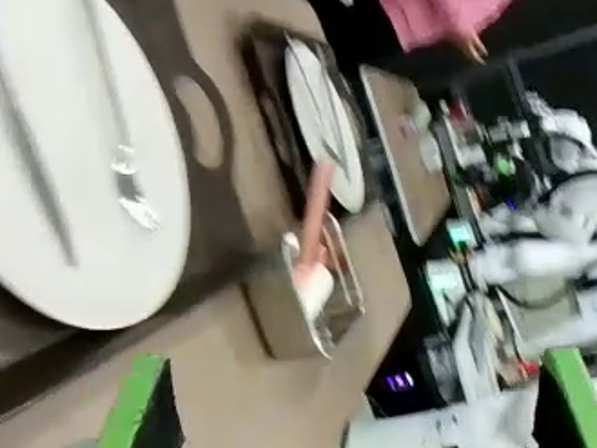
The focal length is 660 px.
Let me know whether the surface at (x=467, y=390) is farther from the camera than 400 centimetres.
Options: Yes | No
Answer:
No
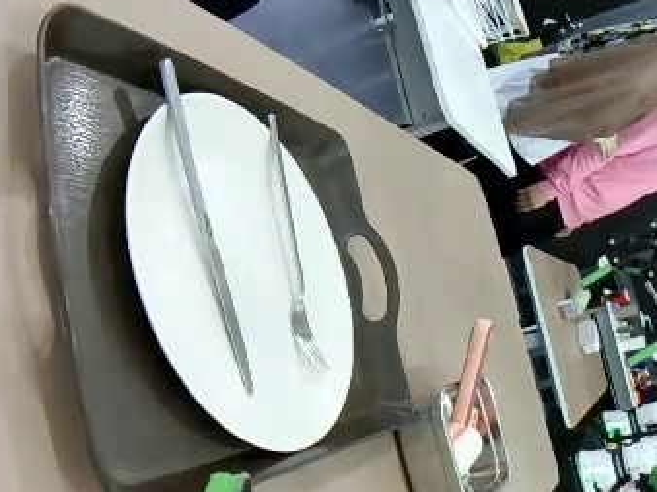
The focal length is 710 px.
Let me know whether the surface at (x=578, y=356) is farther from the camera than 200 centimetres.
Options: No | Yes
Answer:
Yes
